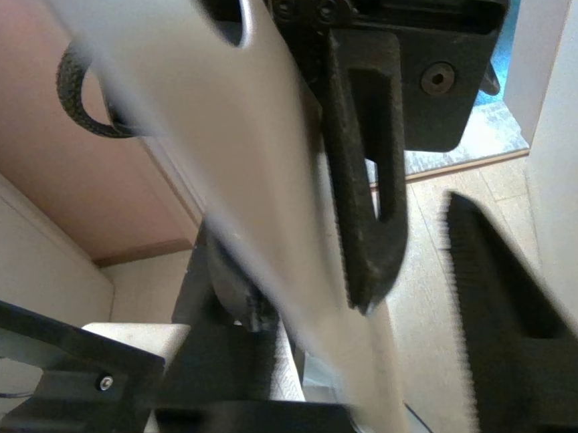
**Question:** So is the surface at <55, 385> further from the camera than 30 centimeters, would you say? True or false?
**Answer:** False.

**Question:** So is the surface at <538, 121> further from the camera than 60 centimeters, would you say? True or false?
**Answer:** True.

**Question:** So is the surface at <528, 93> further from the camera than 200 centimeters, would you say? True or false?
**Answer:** False.

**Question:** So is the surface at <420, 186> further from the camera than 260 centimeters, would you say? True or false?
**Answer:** False.

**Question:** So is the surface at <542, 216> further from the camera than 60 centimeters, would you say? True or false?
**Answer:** True.

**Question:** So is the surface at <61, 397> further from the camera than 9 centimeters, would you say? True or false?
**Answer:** True.

